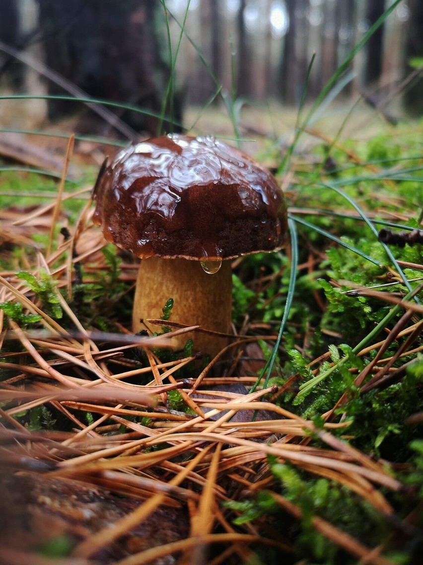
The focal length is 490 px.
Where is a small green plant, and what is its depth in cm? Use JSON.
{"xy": [44, 291], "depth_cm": 16.2}
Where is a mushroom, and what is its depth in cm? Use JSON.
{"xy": [187, 226], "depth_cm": 14.4}
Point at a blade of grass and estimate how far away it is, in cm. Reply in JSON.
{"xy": [287, 307], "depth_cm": 14.9}
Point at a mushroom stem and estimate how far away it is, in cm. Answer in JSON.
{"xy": [186, 299], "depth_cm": 17.1}
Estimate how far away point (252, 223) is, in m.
0.150
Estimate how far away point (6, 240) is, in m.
0.215
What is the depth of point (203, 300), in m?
0.172
